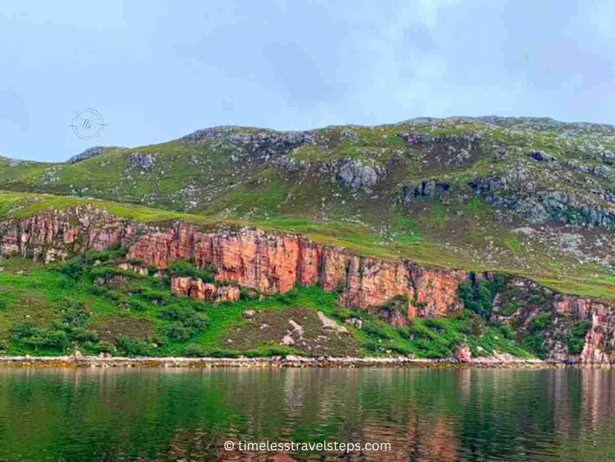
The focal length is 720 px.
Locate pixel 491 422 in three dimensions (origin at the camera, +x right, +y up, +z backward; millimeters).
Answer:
(18980, -19666, -73812)

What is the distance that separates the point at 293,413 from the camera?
2921 inches

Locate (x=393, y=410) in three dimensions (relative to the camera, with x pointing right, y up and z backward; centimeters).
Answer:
(958, -1998, -7994)

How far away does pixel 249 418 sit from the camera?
6988 cm

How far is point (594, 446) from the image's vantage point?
6141 cm

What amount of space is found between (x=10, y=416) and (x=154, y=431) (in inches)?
627

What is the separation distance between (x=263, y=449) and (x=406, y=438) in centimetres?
1413

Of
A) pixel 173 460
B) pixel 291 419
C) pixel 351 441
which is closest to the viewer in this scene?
pixel 173 460

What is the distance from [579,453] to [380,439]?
16.1 meters

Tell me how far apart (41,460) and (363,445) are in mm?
24498

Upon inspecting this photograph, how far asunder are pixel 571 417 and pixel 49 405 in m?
56.3

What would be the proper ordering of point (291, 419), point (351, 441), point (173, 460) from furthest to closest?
1. point (291, 419)
2. point (351, 441)
3. point (173, 460)

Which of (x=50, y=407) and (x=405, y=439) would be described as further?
(x=50, y=407)

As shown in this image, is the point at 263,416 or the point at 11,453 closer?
the point at 11,453

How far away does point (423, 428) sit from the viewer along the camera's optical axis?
6750cm

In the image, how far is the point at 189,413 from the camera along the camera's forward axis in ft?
235

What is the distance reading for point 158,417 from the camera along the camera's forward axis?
227 feet

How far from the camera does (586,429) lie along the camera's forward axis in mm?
70750

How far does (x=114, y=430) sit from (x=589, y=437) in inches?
1692

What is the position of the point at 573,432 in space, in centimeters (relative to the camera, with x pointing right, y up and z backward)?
(2564, -1937, -6900)

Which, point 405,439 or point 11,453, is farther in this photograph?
point 405,439

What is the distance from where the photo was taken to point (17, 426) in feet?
201

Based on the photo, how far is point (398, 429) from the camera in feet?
218
